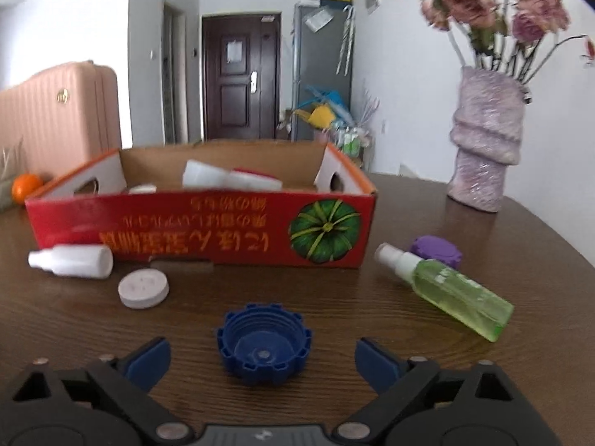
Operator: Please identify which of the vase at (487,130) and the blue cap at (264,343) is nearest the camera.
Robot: the blue cap
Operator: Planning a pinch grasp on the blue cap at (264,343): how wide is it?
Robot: 53 millimeters
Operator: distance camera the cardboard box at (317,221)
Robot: 242 millimeters
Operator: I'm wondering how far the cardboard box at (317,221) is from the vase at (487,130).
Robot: 372 millimeters
